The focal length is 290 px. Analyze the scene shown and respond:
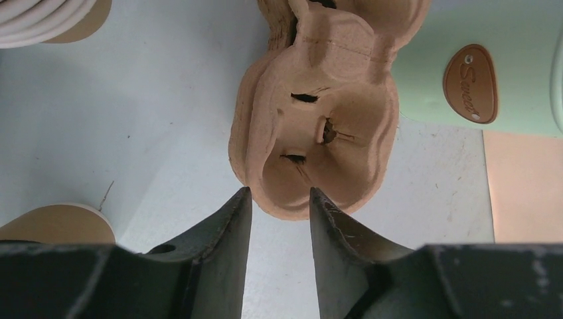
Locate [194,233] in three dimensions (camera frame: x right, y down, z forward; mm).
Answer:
(-28, 23, 88)

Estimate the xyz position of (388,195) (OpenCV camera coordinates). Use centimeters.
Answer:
(11.5, 3.7, 31.0)

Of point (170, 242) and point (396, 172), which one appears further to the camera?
point (396, 172)

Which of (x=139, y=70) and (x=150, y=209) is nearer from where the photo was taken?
(x=139, y=70)

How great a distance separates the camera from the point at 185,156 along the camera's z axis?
223 millimetres

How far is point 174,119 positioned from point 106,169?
59 mm

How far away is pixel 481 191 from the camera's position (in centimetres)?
36.9

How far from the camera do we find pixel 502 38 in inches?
6.91

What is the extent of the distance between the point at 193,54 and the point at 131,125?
6.8 centimetres

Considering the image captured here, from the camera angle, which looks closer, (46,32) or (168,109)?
(46,32)

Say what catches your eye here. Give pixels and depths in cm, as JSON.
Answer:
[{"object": "cardboard cup carrier", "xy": [332, 113], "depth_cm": 21.3}]

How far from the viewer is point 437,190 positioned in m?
0.34

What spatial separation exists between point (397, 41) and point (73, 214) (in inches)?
9.11

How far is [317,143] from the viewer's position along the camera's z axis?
0.22 m

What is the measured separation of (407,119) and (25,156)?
1.053 feet

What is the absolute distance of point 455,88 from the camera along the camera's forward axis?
8.22 inches

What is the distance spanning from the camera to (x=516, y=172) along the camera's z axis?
12.99 inches

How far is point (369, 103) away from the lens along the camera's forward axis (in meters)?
0.19
